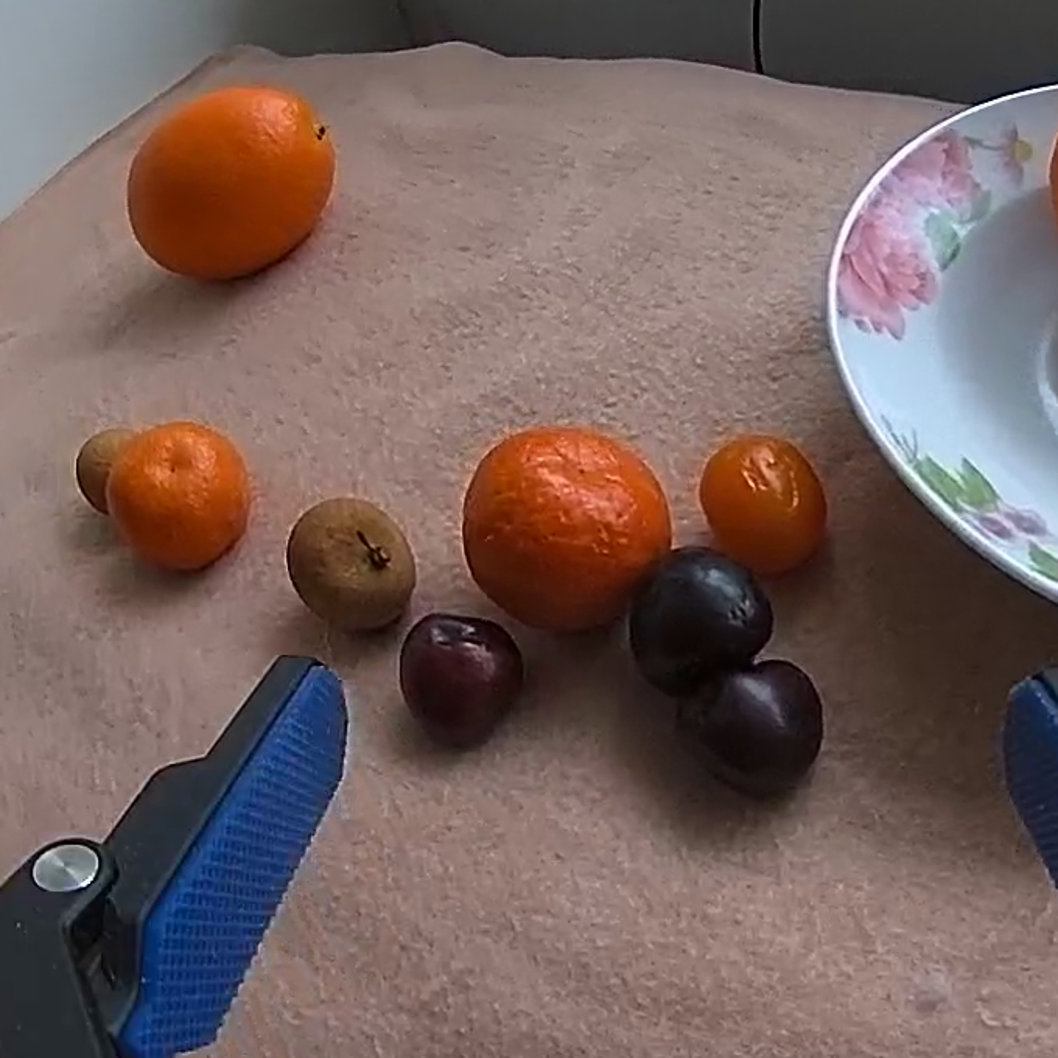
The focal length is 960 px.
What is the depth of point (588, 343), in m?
0.244
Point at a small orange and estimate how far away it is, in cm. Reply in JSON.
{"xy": [562, 506], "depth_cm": 17.2}
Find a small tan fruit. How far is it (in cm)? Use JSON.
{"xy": [353, 568], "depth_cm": 18.7}
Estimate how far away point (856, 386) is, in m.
0.177
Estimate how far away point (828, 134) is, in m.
0.290
